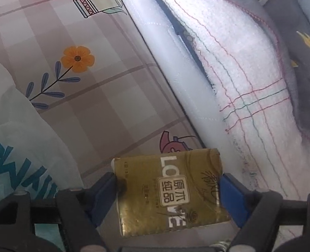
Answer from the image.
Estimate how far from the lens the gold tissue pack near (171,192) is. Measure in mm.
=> 147 mm
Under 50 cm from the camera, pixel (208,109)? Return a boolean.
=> true
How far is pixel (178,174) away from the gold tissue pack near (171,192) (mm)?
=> 12 mm
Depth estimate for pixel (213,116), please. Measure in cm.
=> 27.4 cm
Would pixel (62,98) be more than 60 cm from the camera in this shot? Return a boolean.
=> false
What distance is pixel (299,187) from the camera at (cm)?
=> 23.5 cm
